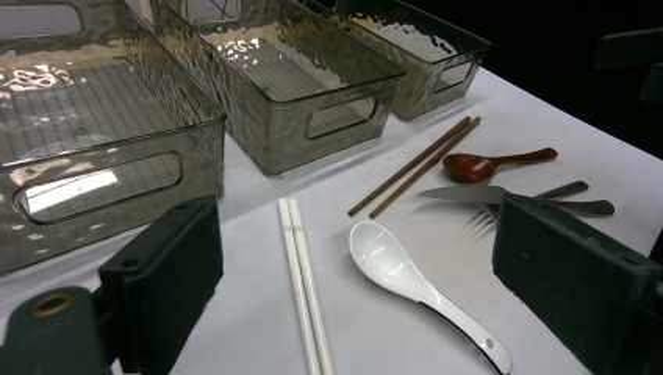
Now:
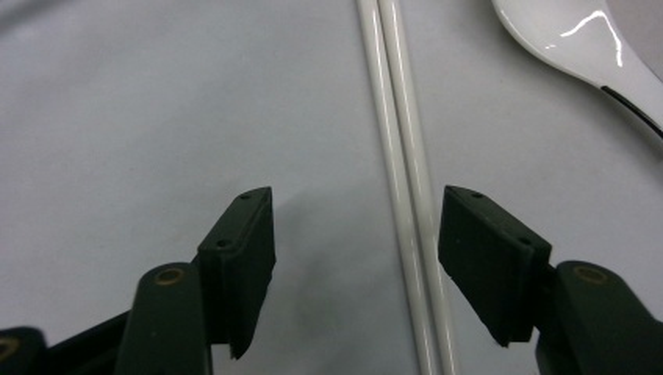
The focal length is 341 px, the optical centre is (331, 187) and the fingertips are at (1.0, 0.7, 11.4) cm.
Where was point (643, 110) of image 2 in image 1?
[443, 314]
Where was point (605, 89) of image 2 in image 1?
[421, 303]
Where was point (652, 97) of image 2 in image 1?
[446, 307]
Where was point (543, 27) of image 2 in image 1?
[380, 269]
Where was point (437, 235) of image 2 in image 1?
out of view
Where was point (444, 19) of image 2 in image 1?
[334, 269]
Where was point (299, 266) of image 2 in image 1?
out of view
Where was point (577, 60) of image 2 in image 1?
[402, 286]
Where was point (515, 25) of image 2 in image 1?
[365, 269]
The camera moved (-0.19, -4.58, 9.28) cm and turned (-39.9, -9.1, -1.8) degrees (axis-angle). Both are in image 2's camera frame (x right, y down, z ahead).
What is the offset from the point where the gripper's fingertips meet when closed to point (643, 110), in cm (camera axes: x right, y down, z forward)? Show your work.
In image 1: (443, 314)
Lens distortion: small
Corrected for the turn = (443, 314) rotated by (39.9, 9.1, 1.8) degrees = (507, 71)
Parallax in x = 507 − 643 = -136 px
Pixels from centre = 507 − 331 = 176 px
Depth = (focal length × move right − pixels from centre × move ahead) ÷ parallax = (341 × (-0.19) − 176 × 9.28) ÷ (-136) = (-64.79 − 1633.28) ÷ (-136) = -1698.07 ÷ (-136) = 12.5 cm
Right of the camera ≈ 11.6 cm
Down from the camera ≈ -2.9 cm
Offset = (right, down, depth) − fingertips = (11.6, -2.9, 12.5) − (1.0, 0.7, 11.4) = (10.6, -3.6, 1.1) cm
Would closing now pinch that exact spot? no
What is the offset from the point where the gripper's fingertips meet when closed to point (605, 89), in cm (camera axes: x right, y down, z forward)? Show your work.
In image 1: (421, 303)
Lens distortion: small
Corrected for the turn = (421, 303) rotated by (39.9, 9.1, 1.8) degrees = (485, 58)
Parallax in x = 485 − 605 = -120 px
Pixels from centre = 485 − 331 = 154 px
Depth = (focal length × move right − pixels from centre × move ahead) ÷ parallax = (341 × (-0.19) − 154 × 9.28) ÷ (-120) = (-64.79 − 1429.12) ÷ (-120) = -1493.91 ÷ (-120) = 12.4 cm
Right of the camera = (x − centre x) × depth ÷ focal length = (605 − 331) × 12.4 ÷ 341 = 10.0 cm
Down from the camera = (y − centre y) × depth ÷ focal length = (89 − 187) × 12.4 ÷ 341 = -3.6 cm
Offset = (right, down, depth) − fingertips = (10.0, -3.6, 12.4) − (1.0, 0.7, 11.4) = (9.0, -4.3, 1.0) cm
Would closing now pinch that exact spot? no
